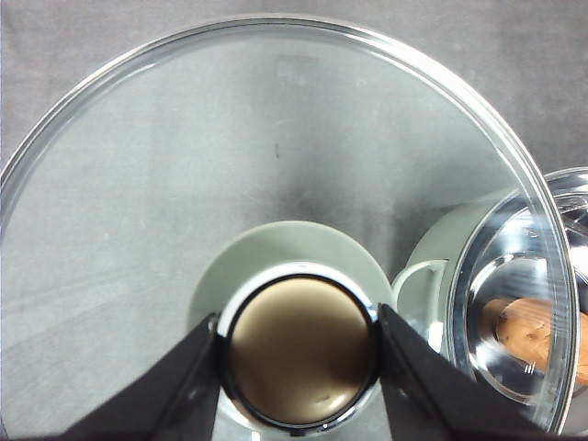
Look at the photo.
Do you think the point at <472, 424> or the point at <209, 33> is closer to the camera?
point at <472, 424>

Tell me the distance from the camera to the point at <197, 203>. Measure in inches.
17.0

Work out how far the point at <265, 44> is from the camera's viewpoint. Measure in inches.
18.6

Is the point at <498, 28> farther from the camera than the point at <359, 412>?
Yep

Not the pixel distance, the real one: how far is the point at <197, 203> from the point at <498, 28>? Measure in inches.
15.6

Now find how far the point at <265, 44> is from the point at <321, 307>. Measure in inches.
17.3

Check whether the distance from the camera to the point at <321, 307> exceeds 7 in.
Nope

